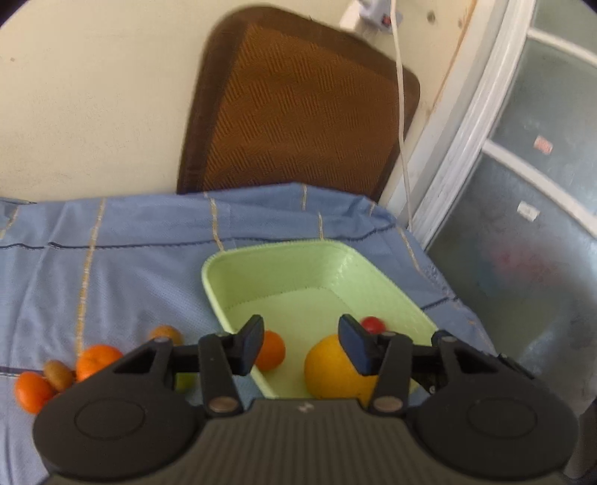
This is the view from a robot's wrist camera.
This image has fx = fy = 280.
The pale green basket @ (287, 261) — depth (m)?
About 0.272 m.
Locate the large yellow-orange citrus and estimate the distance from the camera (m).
(328, 369), 0.172 m
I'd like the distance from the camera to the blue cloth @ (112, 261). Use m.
About 0.238 m.
